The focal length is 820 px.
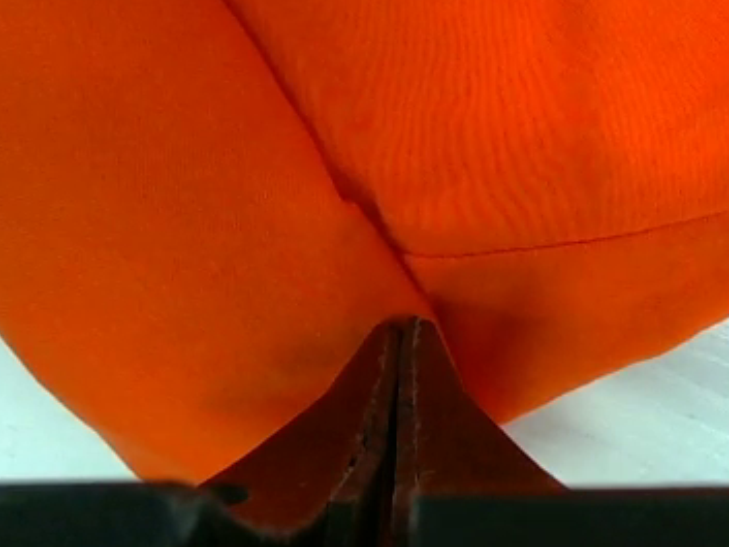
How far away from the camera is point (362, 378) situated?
0.378 feet

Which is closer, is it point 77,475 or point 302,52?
point 302,52

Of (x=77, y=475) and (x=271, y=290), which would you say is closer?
(x=271, y=290)

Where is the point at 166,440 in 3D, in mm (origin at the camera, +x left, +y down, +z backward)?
(38, 32, -164)

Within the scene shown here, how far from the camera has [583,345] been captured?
0.153 m

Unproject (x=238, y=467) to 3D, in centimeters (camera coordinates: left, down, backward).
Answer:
(1.3, 2.0, -8.7)

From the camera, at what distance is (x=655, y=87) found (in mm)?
132

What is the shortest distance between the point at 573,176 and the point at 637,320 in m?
0.031

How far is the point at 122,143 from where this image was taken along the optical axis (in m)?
0.142

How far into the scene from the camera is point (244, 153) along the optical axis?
14.4 cm

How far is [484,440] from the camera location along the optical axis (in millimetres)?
91

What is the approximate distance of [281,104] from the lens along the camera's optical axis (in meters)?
0.147

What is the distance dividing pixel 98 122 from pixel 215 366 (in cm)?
4.8

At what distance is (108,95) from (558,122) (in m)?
0.077

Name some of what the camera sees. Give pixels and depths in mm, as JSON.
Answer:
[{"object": "cloth", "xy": [595, 46], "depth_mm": 133}]

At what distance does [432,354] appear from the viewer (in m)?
0.126

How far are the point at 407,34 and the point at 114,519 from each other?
4.72 inches

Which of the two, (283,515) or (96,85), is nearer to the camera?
(283,515)
